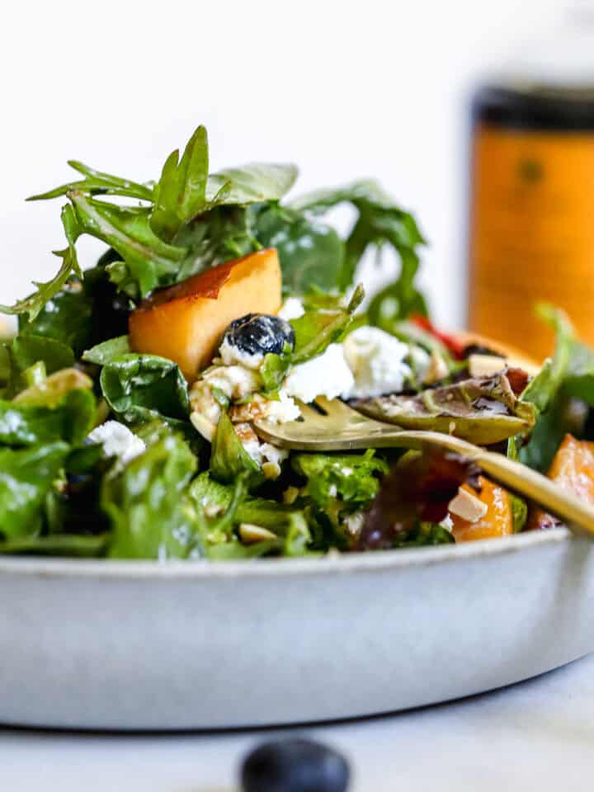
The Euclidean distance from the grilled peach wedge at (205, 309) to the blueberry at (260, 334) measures 14 millimetres.
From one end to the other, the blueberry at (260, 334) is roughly 14 millimetres.
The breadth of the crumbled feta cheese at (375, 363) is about 15 millimetres.
